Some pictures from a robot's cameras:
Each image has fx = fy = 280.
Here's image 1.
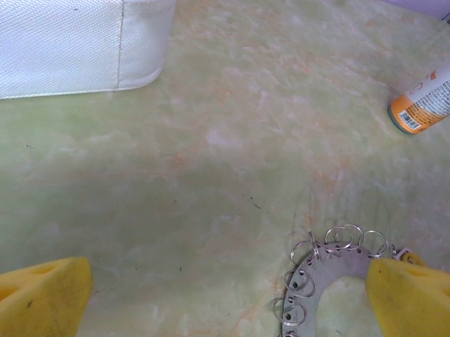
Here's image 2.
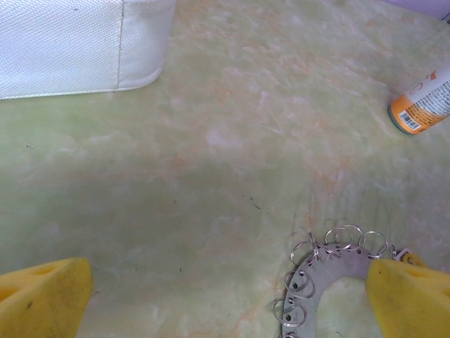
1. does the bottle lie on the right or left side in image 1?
right
